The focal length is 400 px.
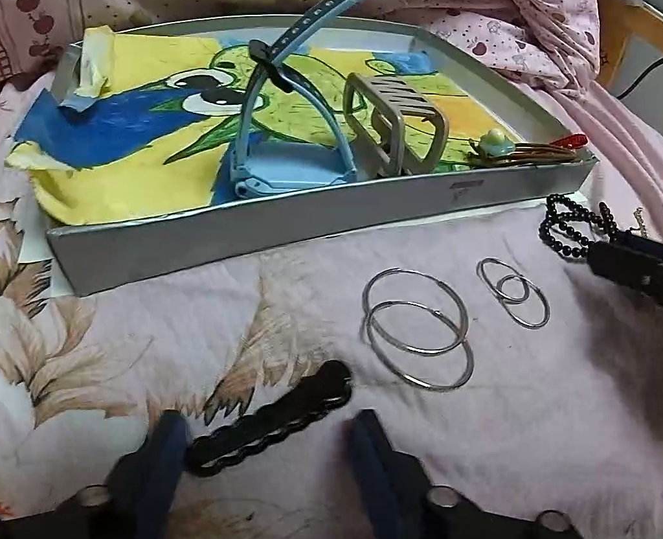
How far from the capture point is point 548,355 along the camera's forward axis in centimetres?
15.6

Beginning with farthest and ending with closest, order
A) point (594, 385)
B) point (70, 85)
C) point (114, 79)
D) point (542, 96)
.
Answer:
point (542, 96) > point (114, 79) > point (70, 85) > point (594, 385)

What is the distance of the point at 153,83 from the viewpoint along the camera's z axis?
0.842 ft

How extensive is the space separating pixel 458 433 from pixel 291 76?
144 millimetres

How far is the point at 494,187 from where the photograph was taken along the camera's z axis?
20.2 cm

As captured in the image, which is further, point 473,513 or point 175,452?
point 175,452

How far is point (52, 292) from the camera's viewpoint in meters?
0.129

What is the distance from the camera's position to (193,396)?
4.55 inches

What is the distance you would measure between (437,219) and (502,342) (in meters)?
0.072

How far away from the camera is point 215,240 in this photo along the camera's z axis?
0.144 metres

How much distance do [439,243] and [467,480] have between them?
0.367ft

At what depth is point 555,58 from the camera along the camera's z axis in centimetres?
40.9

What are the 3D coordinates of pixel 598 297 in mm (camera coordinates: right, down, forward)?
(155, 10, 191)

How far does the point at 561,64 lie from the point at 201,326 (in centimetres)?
53.5

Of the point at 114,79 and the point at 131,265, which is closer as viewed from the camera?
the point at 131,265

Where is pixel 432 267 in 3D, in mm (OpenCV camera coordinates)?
(46, -2, 177)

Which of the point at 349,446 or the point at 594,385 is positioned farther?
the point at 594,385

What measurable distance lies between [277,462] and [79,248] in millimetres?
97

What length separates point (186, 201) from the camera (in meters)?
0.175

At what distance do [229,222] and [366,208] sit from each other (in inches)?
2.38

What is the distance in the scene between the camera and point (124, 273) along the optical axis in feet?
0.439

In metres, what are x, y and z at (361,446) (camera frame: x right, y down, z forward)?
(0.009, 0.048, 0.102)

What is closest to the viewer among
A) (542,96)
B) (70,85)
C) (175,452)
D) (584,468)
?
(175,452)
